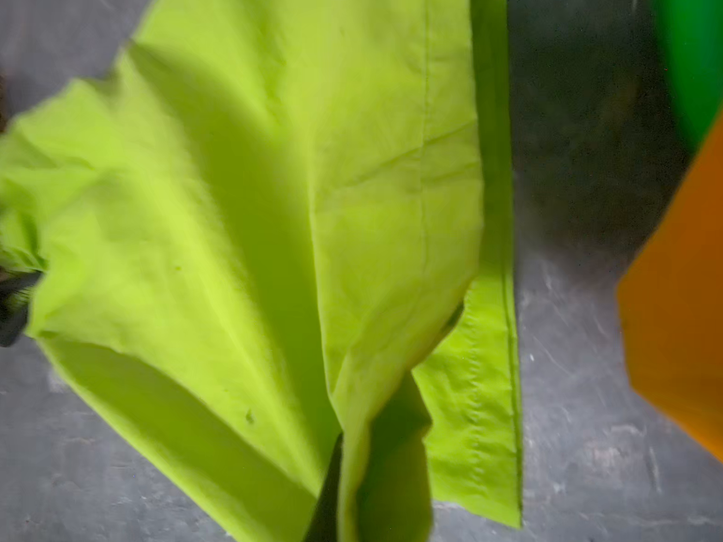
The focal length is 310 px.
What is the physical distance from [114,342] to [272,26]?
0.282 metres

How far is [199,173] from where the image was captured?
0.193 meters

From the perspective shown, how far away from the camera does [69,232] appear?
28.5 cm

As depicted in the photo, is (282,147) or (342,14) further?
(282,147)

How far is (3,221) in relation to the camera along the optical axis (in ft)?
1.022

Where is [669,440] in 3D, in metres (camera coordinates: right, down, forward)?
(0.139, 0.072, 0.142)

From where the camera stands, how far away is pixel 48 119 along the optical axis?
0.921 ft

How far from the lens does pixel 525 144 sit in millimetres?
156

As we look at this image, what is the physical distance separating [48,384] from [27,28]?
38.4 centimetres

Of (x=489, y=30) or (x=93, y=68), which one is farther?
(x=93, y=68)

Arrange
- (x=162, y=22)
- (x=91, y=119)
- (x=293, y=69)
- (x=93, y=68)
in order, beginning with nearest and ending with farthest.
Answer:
(x=293, y=69)
(x=162, y=22)
(x=91, y=119)
(x=93, y=68)

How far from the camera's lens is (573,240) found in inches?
5.96

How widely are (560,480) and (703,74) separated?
0.177 meters

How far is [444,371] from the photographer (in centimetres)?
17.3

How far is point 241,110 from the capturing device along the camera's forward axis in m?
0.195

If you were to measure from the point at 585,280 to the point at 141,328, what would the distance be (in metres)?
0.319

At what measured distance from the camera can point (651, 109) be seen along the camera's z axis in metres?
0.137

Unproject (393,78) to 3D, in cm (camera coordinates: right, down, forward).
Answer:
(1.5, -8.6, 14.7)

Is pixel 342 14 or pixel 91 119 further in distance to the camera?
pixel 91 119

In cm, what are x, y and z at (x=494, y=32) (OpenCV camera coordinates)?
(6.5, -11.0, 15.3)

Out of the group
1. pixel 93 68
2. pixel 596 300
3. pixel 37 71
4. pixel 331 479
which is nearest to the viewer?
pixel 331 479

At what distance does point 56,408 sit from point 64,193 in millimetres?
253

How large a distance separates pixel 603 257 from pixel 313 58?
0.173 metres
